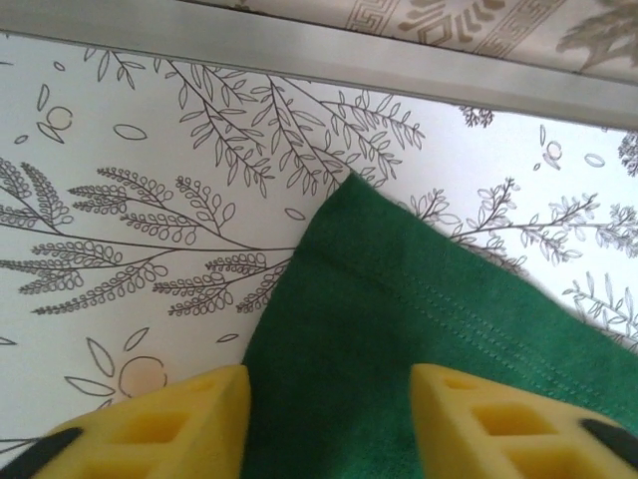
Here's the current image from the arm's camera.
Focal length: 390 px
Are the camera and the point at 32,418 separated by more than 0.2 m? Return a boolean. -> false
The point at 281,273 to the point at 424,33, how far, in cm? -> approx. 10.6 cm
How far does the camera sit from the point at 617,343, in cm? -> approx. 12.3 cm
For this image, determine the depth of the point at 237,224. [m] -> approx. 0.102 m
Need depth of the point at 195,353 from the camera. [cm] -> approx. 9.5 cm
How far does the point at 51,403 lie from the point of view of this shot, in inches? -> approx. 3.4 in
